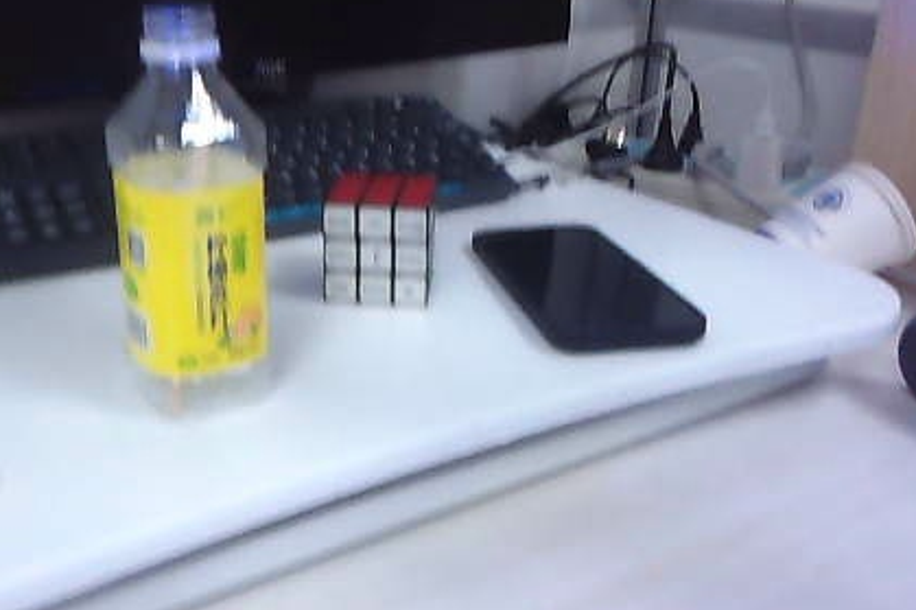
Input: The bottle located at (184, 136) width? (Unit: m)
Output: 0.061 metres or so.
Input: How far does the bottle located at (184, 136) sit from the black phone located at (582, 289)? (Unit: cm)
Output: My estimate is 25.0 centimetres.
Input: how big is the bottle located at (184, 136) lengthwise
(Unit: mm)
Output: My estimate is 169 millimetres.
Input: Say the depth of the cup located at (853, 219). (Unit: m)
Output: That's 0.639 metres.
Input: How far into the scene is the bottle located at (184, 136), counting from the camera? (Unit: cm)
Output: It's about 39.0 centimetres away.
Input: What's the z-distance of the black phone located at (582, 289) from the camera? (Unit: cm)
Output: Estimated at 53.6 centimetres.
